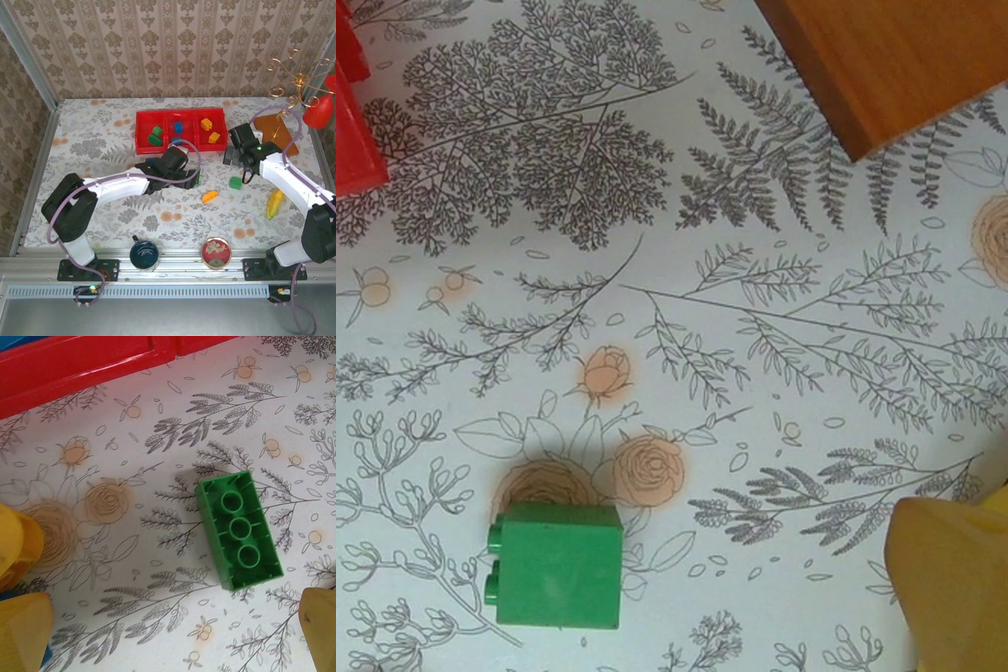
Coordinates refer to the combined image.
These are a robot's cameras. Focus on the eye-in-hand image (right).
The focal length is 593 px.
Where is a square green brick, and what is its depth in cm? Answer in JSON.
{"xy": [556, 565], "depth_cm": 18.5}
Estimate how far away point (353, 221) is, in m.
0.229
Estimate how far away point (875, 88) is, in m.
0.223
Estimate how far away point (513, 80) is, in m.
0.238
